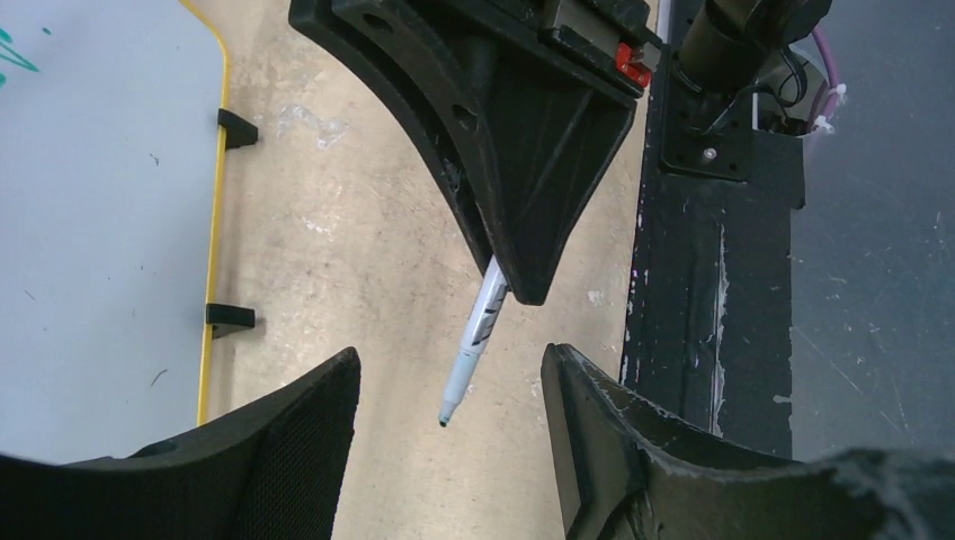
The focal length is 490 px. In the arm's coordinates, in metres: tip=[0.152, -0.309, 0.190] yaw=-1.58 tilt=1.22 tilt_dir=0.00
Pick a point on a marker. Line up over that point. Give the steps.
Marker: pixel (489, 303)
Where the gripper would land: (464, 373)
Offset right in the image ≈ 0.010 m
Offset up in the image ≈ 0.023 m
Image right, in the arm's axes = (cos(yaw), sin(yaw)) = (cos(-1.58), sin(-1.58)) = (-0.009, -1.000)
Image up, in the arm's axes = (-sin(yaw), cos(yaw)) = (1.000, -0.009)
Move = offset right × image right + offset up × image up = 0.010 × (-0.009, -1.000) + 0.023 × (1.000, -0.009) = (0.023, -0.010) m
Target = tip + move = (0.152, -0.309) + (0.023, -0.010) = (0.175, -0.319) m
Length of the move = √(0.023² + (-0.010)²) = 0.025 m
Lined up already (within 0.02 m)? 0.025 ≥ 0.02, so no
